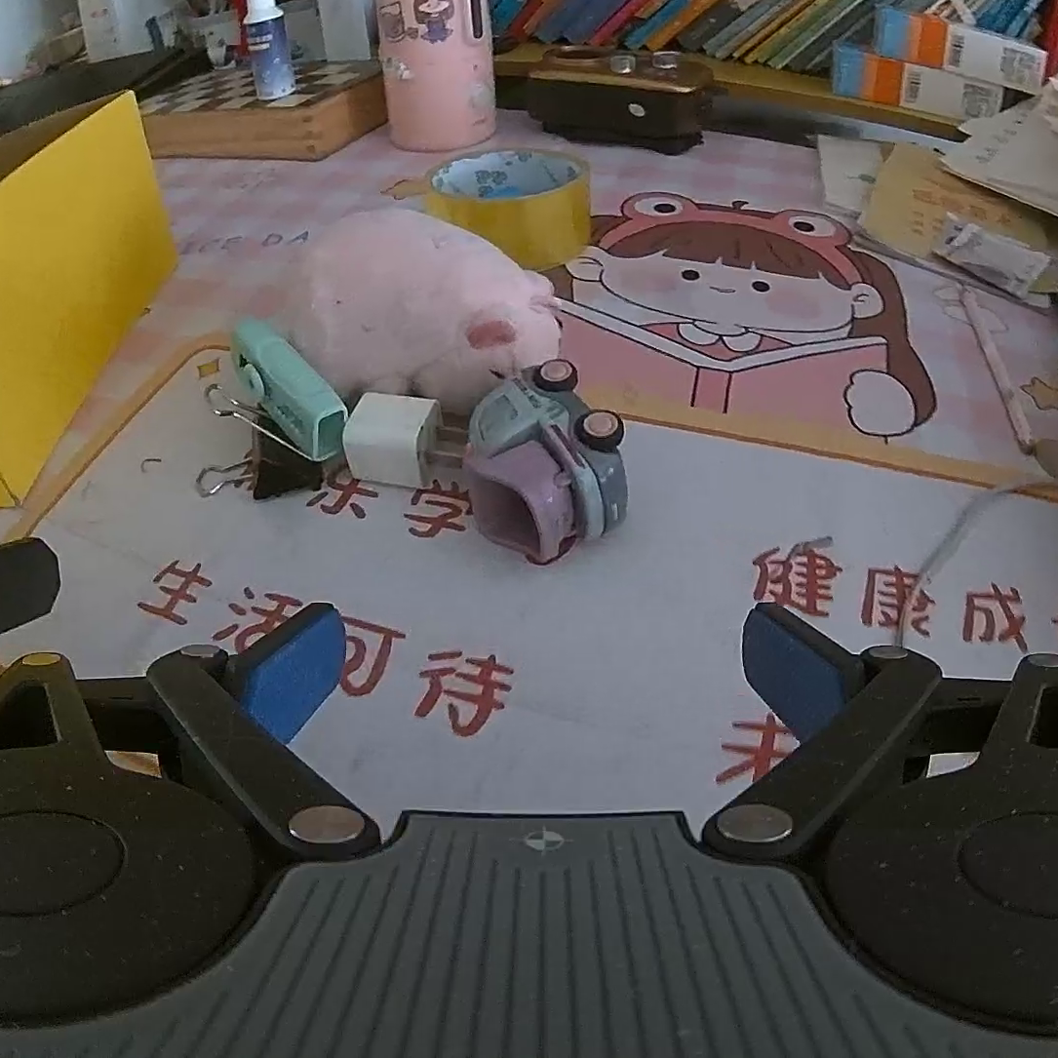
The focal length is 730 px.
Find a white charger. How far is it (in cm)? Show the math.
Position in the image: (391, 450)
Edge pixels: (344, 433), (435, 445)
Span in pixels = √((435 - 344)² + (445 - 433)²) = 92 px
Physical span ≈ 3.3 cm
Depth = focal length × physical span / span in pixels = 730 × 3.3 / 92 = 26.2 cm
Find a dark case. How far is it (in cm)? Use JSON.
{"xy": [625, 95], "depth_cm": 48.3}
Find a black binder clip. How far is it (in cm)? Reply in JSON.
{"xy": [279, 475], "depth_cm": 25.5}
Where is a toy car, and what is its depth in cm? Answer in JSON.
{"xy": [552, 475], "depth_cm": 21.9}
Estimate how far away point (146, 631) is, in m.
0.217
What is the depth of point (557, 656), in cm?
21.0
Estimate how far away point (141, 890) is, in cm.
4.3
